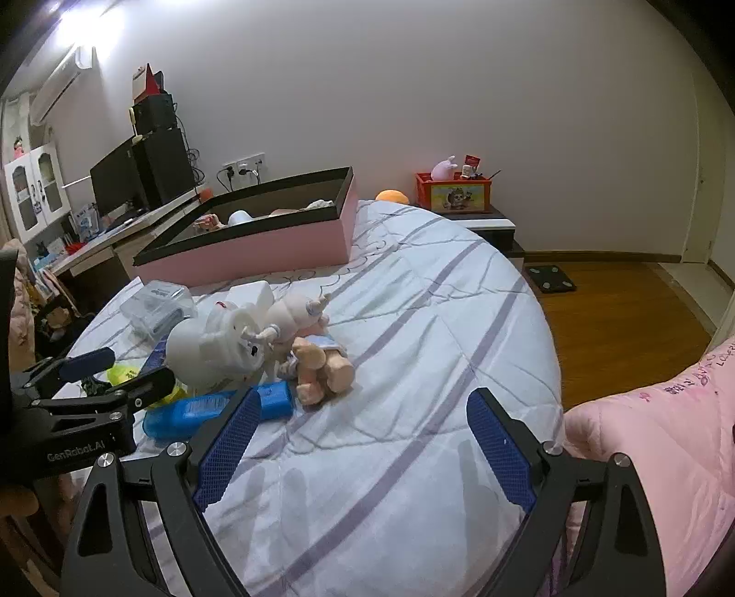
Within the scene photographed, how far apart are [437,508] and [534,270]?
65.88 inches

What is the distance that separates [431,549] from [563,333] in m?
1.302

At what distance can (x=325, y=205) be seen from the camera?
1.144 ft

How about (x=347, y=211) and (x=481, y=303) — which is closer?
(x=481, y=303)

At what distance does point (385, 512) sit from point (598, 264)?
214.5 centimetres

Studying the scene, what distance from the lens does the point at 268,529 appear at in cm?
9.2

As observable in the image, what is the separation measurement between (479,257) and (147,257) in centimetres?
37.2

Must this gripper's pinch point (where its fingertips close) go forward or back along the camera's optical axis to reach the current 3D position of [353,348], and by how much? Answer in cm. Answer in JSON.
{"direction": "forward", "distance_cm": 4.8}

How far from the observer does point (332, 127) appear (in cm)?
112.1

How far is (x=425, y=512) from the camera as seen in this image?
93 mm

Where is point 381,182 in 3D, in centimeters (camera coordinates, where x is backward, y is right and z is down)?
(-129.4, 10.1, -65.6)

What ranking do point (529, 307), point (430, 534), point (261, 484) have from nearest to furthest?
point (430, 534)
point (261, 484)
point (529, 307)

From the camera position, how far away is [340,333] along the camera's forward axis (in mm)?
190

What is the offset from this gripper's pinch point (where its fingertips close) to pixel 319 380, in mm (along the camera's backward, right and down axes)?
(-19, -23, -1)

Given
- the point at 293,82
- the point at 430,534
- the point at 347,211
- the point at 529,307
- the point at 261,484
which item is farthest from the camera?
the point at 293,82

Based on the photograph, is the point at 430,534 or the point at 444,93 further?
the point at 444,93

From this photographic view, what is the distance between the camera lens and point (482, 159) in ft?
3.889

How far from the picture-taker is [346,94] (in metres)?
1.018

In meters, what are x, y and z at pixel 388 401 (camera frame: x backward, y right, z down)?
(-0.141, 0.014, 0.045)

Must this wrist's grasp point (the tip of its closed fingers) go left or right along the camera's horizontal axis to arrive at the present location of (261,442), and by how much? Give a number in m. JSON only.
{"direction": "left", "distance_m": 0.053}

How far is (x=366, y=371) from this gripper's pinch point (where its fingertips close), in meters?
0.031

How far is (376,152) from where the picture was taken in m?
1.200

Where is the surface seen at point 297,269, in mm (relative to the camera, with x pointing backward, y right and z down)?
(-278, -64, -46)

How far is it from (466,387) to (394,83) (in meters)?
1.389

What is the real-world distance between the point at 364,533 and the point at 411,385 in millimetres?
81

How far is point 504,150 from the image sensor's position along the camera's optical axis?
1.142 meters

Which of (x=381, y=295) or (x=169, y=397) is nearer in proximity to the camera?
(x=169, y=397)
